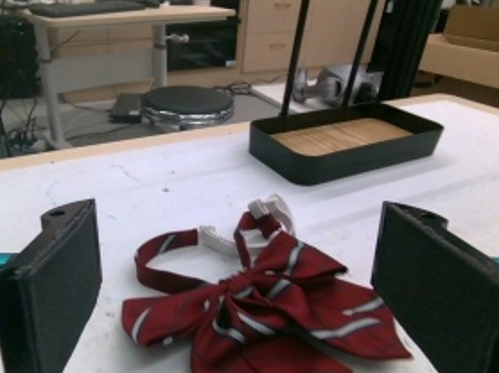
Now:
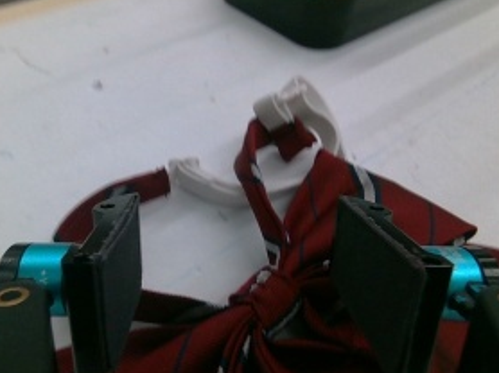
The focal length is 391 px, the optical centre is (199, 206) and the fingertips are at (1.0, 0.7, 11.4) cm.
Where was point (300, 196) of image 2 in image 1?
[265, 251]
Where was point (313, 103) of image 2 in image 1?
[281, 207]
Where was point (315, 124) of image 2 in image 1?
[281, 219]
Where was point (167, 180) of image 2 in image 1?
[197, 236]
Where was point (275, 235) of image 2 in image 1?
[246, 262]
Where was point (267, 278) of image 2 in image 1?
[237, 274]
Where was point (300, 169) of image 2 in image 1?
[270, 240]
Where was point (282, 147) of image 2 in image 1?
[263, 230]
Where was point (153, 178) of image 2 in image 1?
[189, 233]
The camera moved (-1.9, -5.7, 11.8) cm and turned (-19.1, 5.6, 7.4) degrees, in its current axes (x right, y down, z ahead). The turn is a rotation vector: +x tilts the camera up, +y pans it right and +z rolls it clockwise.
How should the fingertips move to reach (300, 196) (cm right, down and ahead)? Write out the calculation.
In image 1: (265, 251)
Lens distortion: small
Without the rotation = (265, 251) rotated by (19.1, -5.6, -7.4) degrees = (224, 113)
Parallax in y = 113 - 196 = -83 px
Pixels from centre = 113 - 206 = -93 px
Depth = (focal length × move down - pixels from centre × move ahead) / parallax = (391 × (-5.7) - (-93) × 11.8) / (-83) = (-2228.7 - (-1097.4)) / (-83) = -1131.3 / (-83) = 13.6 cm
Right of the camera = (x - centre x) × depth / focal length = (300 - 199) × 13.6 / 391 = 3.5 cm
Down from the camera = (y - centre y) × depth / focal length = (196 - 206) × 13.6 / 391 = -0.3 cm
From the fingertips = (right, down, depth) - fingertips = (3.5, -0.3, 13.6) - (1.0, 0.7, 11.4) = (2.5, -1.0, 2.2) cm
Between the fingers? no
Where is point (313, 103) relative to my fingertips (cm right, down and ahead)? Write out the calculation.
In image 1: (281, 207)
Lens distortion: small
Without the rotation = (281, 207) rotated by (19.1, -5.6, -7.4) degrees = (236, 64)
Parallax in x = 236 - 313 = -77 px
Pixels from centre = 236 - 199 = 37 px
Depth = (focal length × move right - pixels from centre × move ahead) / parallax = (391 × (-1.9) - 37 × 11.8) / (-77) = (-742.9 - 436.6) / (-77) = -1179.5 / (-77) = 15.3 cm
Right of the camera = (x - centre x) × depth / focal length = (313 - 199) × 15.3 / 391 = 4.5 cm
Down from the camera = (y - centre y) × depth / focal length = (103 - 206) × 15.3 / 391 = -4.0 cm
From the fingertips = (right, down, depth) - fingertips = (4.5, -4.0, 15.3) - (1.0, 0.7, 11.4) = (3.5, -4.7, 3.9) cm
Between the fingers? no
